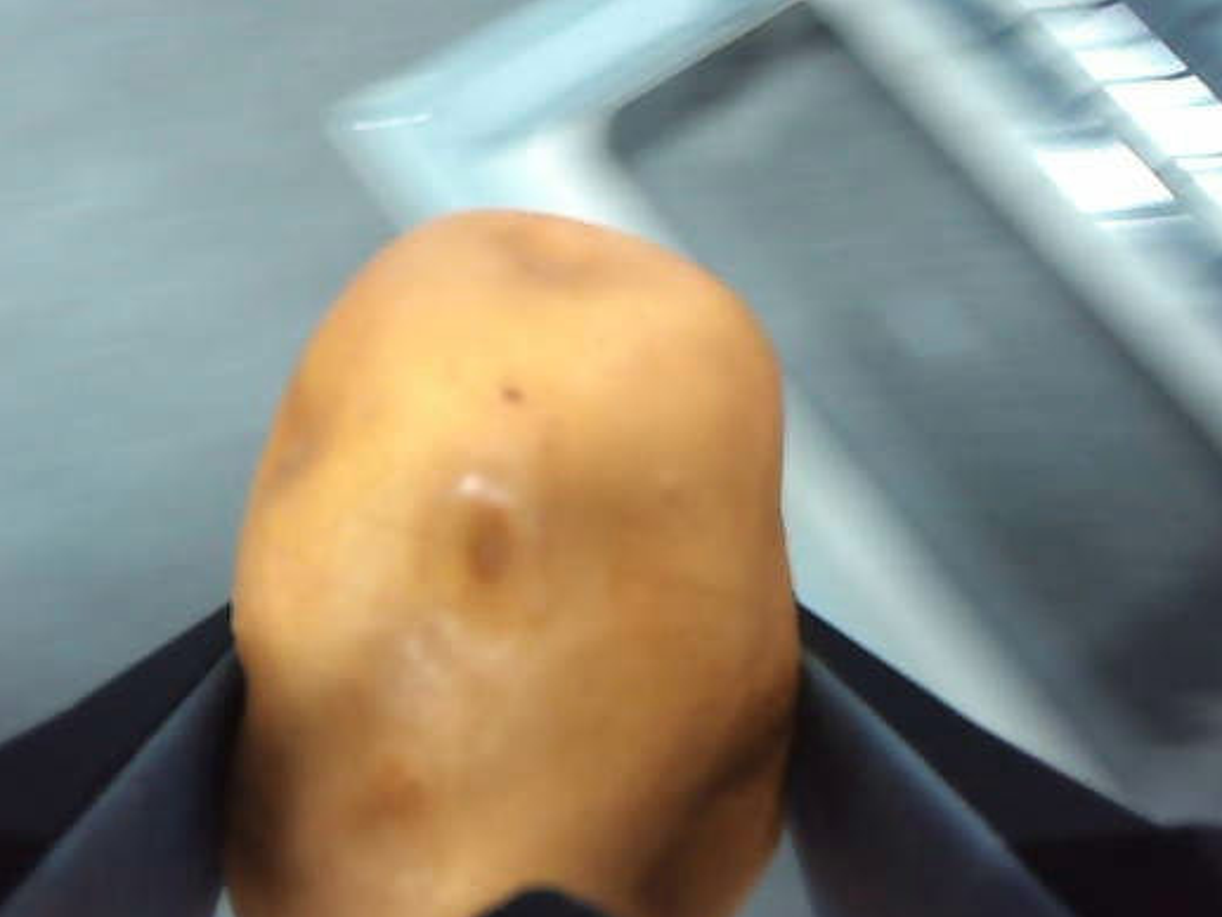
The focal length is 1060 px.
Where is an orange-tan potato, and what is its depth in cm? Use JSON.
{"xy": [511, 580], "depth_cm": 8.5}
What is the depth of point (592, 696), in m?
0.085
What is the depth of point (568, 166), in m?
0.315
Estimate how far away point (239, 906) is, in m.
0.102
